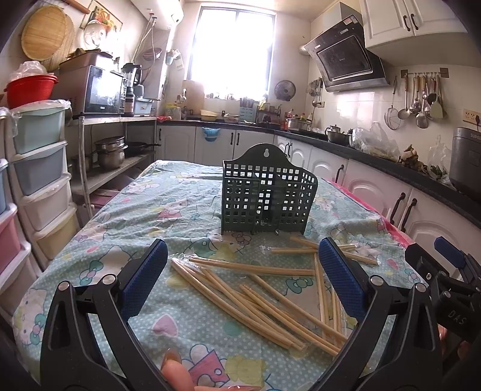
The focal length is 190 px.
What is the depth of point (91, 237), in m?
0.244
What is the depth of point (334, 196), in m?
0.597
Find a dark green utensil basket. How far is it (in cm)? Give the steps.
Location: (268, 193)
Endpoints: (269, 231), (270, 144)
Size in pixels = sqrt((270 - 269)**2 + (231 - 144)**2) = 87 px
Actual size ~ 17.4 cm
Distance = focal length * actual size / size in pixels = 190 * 17.4 / 87 = 38.0 cm
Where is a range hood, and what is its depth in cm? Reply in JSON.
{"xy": [341, 56], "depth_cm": 110.1}
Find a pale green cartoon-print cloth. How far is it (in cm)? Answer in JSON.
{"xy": [174, 202], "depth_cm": 41.7}
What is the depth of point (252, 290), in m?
0.210
